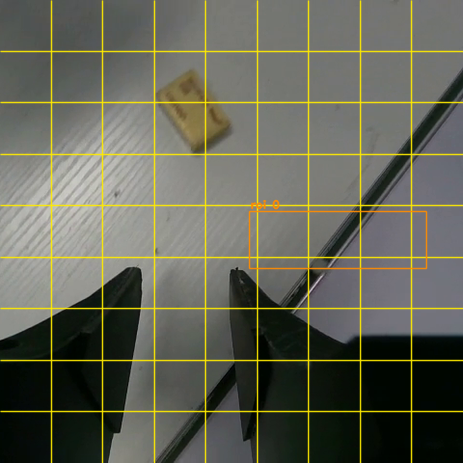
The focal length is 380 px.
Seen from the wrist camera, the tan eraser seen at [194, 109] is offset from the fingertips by 3 mm right.
